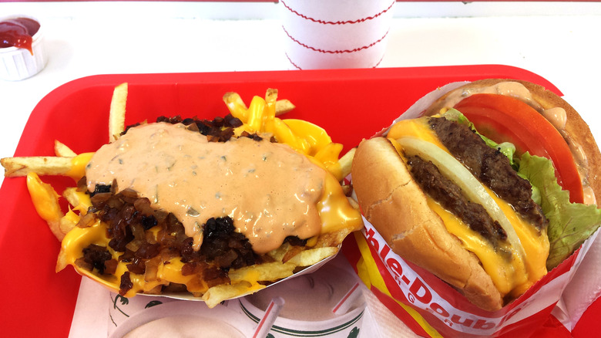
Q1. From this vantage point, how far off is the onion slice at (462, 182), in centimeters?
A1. 29.8 centimeters

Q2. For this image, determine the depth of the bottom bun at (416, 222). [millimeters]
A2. 290 millimeters

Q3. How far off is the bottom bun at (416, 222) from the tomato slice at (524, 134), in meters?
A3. 0.080 meters

